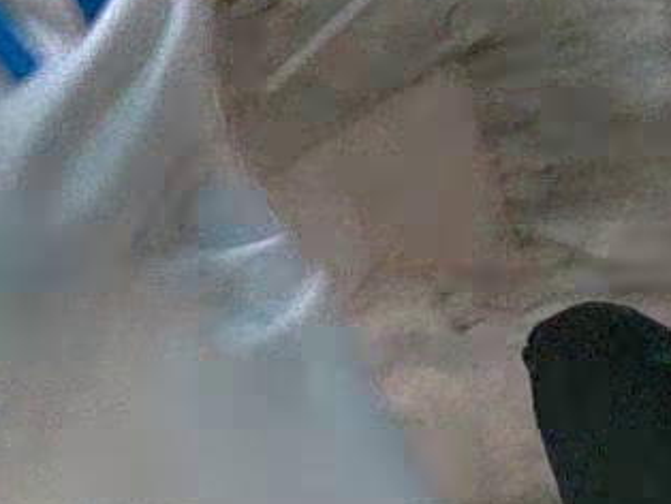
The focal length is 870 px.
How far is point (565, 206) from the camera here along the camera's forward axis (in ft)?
3.592

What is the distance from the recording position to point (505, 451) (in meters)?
0.940

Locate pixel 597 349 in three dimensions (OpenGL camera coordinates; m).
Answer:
(0.027, -0.010, -0.096)

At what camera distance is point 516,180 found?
3.566ft

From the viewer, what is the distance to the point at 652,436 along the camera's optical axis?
0.265ft

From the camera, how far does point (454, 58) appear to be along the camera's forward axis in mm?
1144

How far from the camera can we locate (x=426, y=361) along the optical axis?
0.951m

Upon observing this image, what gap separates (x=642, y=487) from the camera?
0.266 ft

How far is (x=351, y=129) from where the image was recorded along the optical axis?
103.7 centimetres

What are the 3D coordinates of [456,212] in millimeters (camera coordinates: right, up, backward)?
(135, 44, -1038)

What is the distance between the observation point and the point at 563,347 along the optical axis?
0.335 ft
